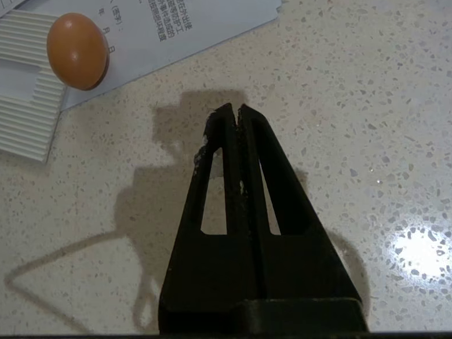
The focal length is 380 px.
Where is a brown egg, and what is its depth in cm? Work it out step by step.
Position in the image: (75, 40)
Edge pixels: (77, 13), (77, 88)
Span in pixels = 88 - 13 = 75 px
Physical span ~ 5.8 cm
Distance from the camera = focal length * physical span / span in pixels = 380 * 5.8 / 75 = 29.4 cm
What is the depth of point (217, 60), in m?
0.290
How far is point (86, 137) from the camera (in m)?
0.315
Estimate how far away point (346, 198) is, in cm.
24.9
